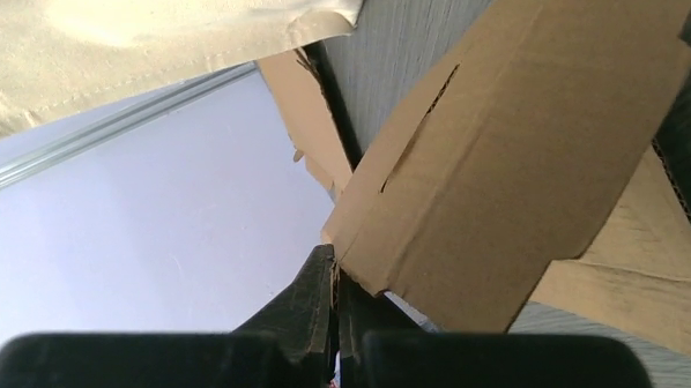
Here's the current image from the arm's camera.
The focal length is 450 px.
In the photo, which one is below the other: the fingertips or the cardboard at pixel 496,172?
The fingertips.
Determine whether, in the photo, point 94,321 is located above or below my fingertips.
Below.
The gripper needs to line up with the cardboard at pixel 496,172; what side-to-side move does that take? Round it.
Right 0.04 metres.
